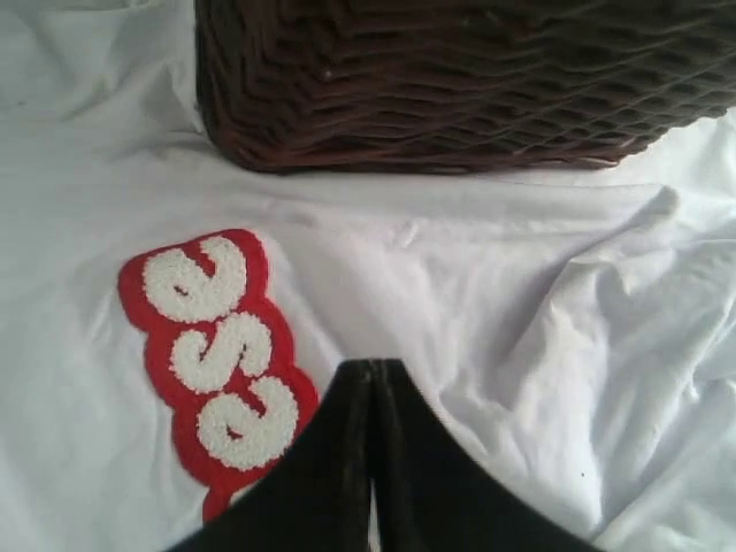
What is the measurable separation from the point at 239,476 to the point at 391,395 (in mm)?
193

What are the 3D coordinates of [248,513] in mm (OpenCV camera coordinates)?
(-13, 30, 66)

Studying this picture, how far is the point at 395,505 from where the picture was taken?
6.8cm

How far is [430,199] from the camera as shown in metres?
0.331

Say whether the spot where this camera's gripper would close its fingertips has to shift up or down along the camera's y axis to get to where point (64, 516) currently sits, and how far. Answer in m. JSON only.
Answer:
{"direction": "down", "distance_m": 0.078}

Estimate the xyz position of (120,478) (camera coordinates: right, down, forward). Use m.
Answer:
(-0.106, 0.098, 0.246)

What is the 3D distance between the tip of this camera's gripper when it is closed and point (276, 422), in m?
0.168

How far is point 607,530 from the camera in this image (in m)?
0.328

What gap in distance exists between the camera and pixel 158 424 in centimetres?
25.5

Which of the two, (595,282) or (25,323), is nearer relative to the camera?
(25,323)

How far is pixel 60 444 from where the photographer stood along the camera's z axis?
0.792 feet

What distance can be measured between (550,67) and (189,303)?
0.622 feet

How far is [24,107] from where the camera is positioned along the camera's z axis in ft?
0.866

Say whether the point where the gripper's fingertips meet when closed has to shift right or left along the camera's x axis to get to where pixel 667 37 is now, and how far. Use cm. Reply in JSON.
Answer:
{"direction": "right", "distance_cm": 11.3}

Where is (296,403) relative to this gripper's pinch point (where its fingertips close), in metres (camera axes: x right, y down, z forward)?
(-0.036, 0.043, 0.159)

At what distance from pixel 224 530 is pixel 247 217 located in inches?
9.30

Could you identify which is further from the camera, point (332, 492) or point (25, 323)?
point (25, 323)

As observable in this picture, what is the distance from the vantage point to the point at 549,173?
0.366 metres

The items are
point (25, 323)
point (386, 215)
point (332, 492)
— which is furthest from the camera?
point (386, 215)

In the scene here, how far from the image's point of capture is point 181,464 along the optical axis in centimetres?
25.5

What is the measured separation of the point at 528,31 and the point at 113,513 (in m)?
0.252

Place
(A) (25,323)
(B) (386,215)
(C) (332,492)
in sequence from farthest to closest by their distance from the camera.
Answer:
(B) (386,215), (A) (25,323), (C) (332,492)

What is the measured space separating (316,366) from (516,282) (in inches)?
5.28

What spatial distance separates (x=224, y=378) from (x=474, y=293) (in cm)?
14.7

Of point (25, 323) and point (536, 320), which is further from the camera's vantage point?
point (536, 320)

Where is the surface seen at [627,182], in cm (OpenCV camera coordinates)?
(17.7, -4.6, 38.5)

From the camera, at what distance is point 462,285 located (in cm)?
32.7
